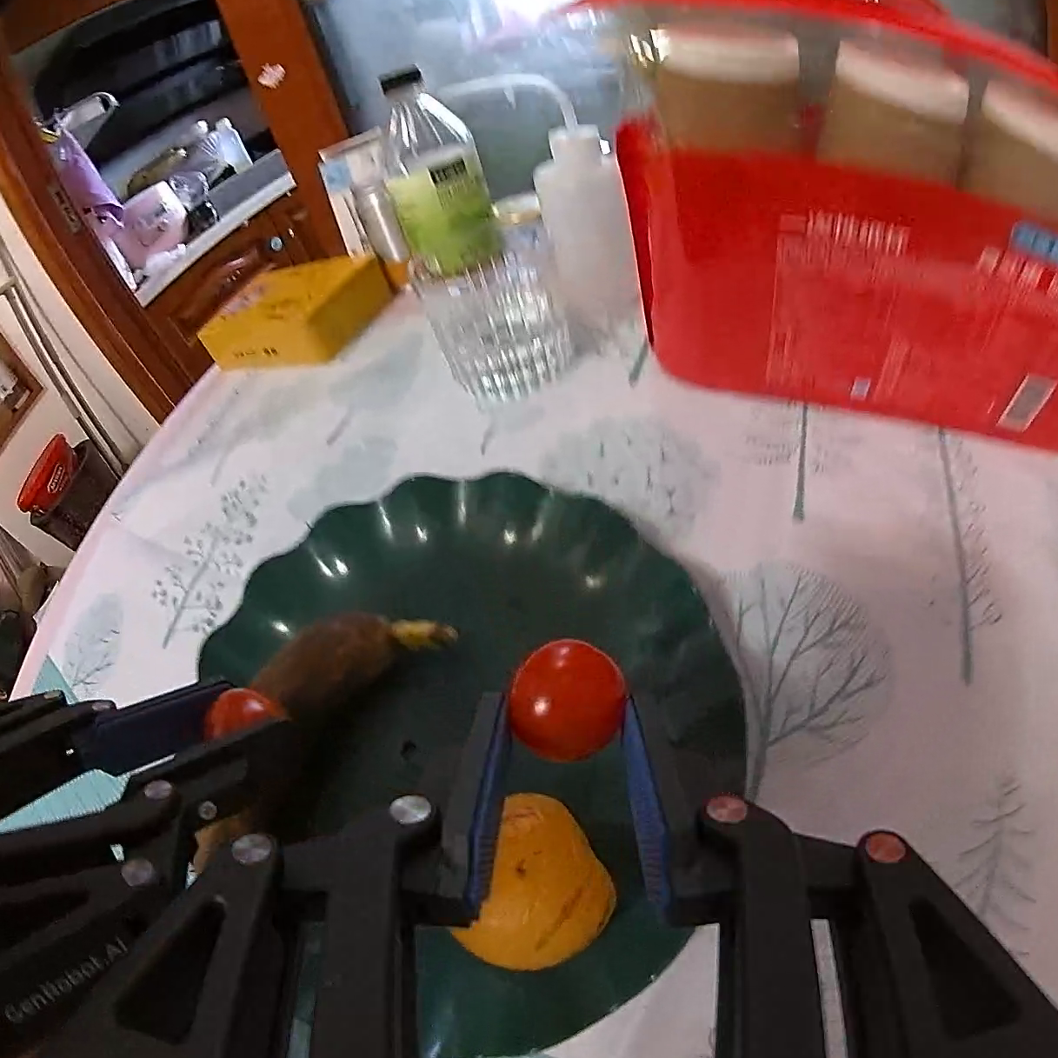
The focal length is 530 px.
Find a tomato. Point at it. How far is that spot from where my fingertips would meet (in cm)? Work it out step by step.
Where the fingertips would meet: at (570, 716), depth ~ 12.9 cm
Tomato: at (565, 707), depth ~ 11.0 cm
Forward = object depth - fingertip depth = 11.0 - 12.9 = -1.9 cm
Right of the fingertips ~ -0.1 cm
Down from the fingertips ~ -0.7 cm
Total distance = sqrt(forward**2 + right**2 + down**2) = sqrt((-1.9)**2 + (-0.1)**2 + (-0.7)**2) = 2.0 cm
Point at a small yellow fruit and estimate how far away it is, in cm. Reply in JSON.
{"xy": [551, 899], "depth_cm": 12.1}
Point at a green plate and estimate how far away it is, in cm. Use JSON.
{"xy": [502, 557], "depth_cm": 22.7}
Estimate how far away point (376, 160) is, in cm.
36.2
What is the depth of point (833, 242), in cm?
16.5
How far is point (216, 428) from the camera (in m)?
0.366
